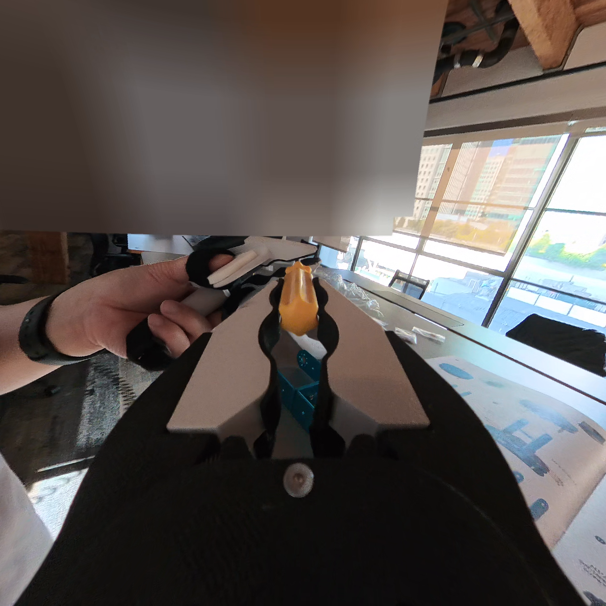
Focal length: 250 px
Operator: How much farther than the orange handle @ column 297, row 308 is the surface at column 162, row 341 from the camera?
Options: 3.4 centimeters | 12.5 centimeters | 8.1 centimeters | 5.2 centimeters
Robot: 8.1 centimeters
Operator: How much farther than the sheet @ column 524, row 432 is the surface at column 551, row 334 from the camera?
Options: 184.9 centimeters | 98.5 centimeters
Robot: 184.9 centimeters
Operator: How much farther than the surface at column 252, row 246 is the surface at column 53, row 488 from the camera?
Options: 257.6 centimeters | 153.7 centimeters | 91.7 centimeters | 431.7 centimeters
Robot: 91.7 centimeters
